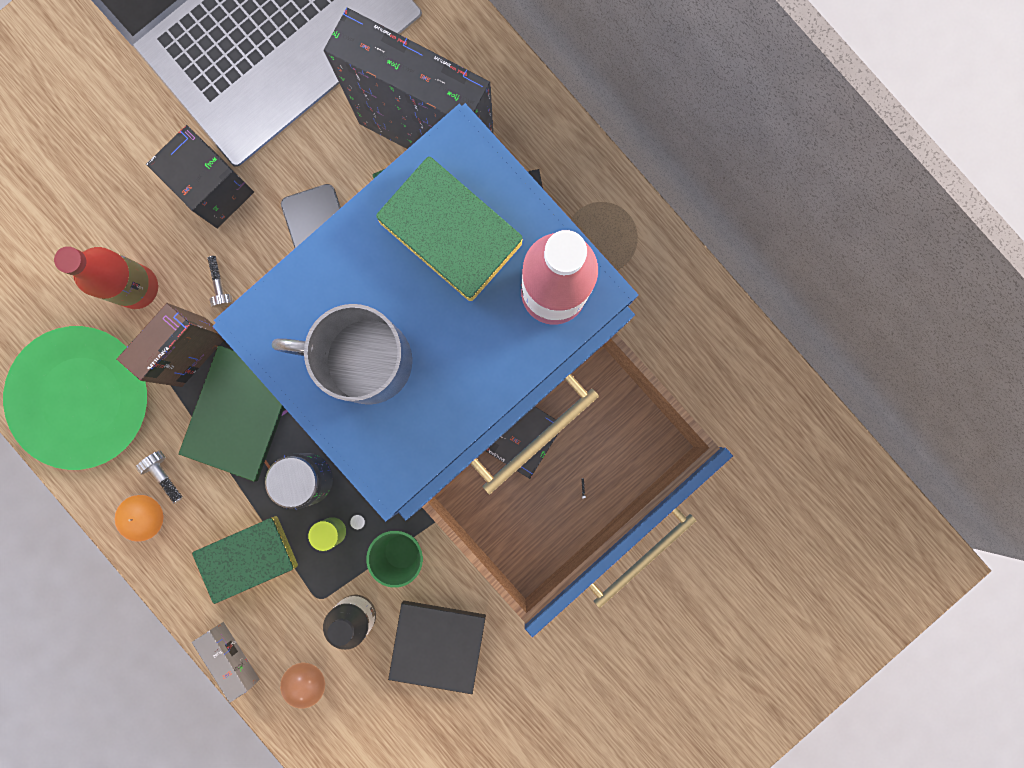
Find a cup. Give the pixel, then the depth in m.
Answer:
[394, 559], 1.481 m

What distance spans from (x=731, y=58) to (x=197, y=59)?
76.3cm

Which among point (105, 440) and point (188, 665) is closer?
point (105, 440)

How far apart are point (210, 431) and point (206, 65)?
0.484 meters

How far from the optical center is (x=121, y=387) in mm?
1490

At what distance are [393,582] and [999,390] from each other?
2.393 ft

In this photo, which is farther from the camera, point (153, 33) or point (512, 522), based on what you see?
point (153, 33)

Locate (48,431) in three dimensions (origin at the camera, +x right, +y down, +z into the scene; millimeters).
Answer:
(-607, 62, 1486)

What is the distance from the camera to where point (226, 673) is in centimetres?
140.9

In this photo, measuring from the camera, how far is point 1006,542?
1472 millimetres

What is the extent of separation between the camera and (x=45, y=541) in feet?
7.070

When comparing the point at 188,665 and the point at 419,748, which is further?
the point at 188,665

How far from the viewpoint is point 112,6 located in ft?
4.769

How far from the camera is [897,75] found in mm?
2197

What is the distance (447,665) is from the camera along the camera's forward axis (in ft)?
4.757

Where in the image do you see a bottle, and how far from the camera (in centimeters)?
[558, 277], 84.2 centimeters

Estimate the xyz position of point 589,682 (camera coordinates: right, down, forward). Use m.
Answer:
(0.101, 0.389, 1.478)

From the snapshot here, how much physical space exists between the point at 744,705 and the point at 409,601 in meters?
0.457

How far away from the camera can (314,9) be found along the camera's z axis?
1505 millimetres
